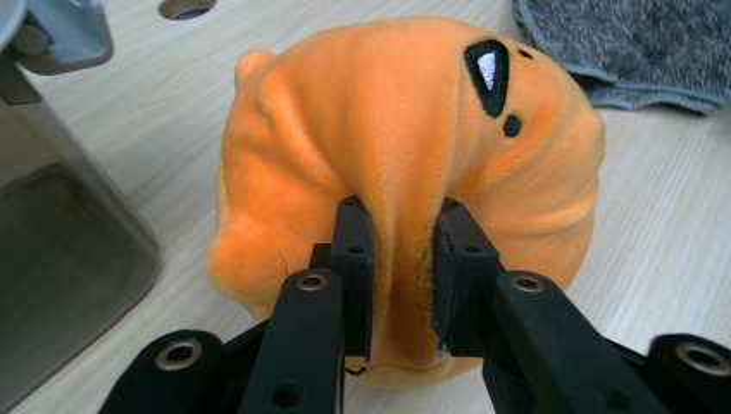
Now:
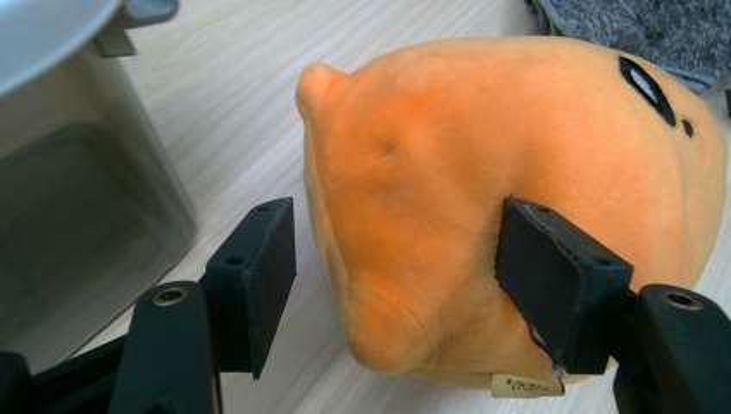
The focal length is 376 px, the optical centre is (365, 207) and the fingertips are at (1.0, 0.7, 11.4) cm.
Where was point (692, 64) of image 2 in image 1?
[698, 83]
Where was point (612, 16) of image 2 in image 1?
[604, 36]
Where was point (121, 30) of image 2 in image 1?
[22, 78]
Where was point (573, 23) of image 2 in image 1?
[558, 45]
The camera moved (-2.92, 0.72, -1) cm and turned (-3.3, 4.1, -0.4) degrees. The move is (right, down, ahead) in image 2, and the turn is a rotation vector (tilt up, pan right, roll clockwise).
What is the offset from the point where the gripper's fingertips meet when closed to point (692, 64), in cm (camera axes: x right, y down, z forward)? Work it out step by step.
In image 1: (698, 83)
Lens distortion: small
With the camera's turn undone = (698, 83) rotated by (3.3, -4.1, 0.4) degrees = (660, 69)
Shift in x = 660 - 692 = -32 px
Pixels from centre = 660 - 365 = 295 px
Depth = (focal length × move right - pixels from centre × move ahead) / shift = (376 × (-2.92) - 295 × (-1)) / (-32) = (-1097.92 - (-295)) / (-32) = -802.92 / (-32) = 25.1 cm
Right of the camera ≈ 22.0 cm
Down from the camera ≈ -9.7 cm
Offset = (right, down, depth) - fingertips = (22.0, -9.7, 25.1) - (1.0, 0.7, 11.4) = (21.0, -10.4, 13.7) cm
Would closing now pinch that exact spot? no
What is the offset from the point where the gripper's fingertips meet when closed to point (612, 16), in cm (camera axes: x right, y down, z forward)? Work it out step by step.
In image 1: (604, 36)
Lens distortion: small
With the camera's turn undone = (604, 36) rotated by (3.3, -4.1, 0.4) degrees = (575, 19)
Shift in x = 575 - 612 = -37 px
Pixels from centre = 575 - 365 = 210 px
Depth = (focal length × move right - pixels from centre × move ahead) / shift = (376 × (-2.92) - 210 × (-1)) / (-37) = (-1097.92 - (-210)) / (-37) = -887.92 / (-37) = 24.0 cm
Right of the camera ≈ 16.0 cm
Down from the camera ≈ -12.3 cm
Offset = (right, down, depth) - fingertips = (16.0, -12.3, 24.0) - (1.0, 0.7, 11.4) = (15.0, -13.0, 12.6) cm
Would closing now pinch that exact spot? no
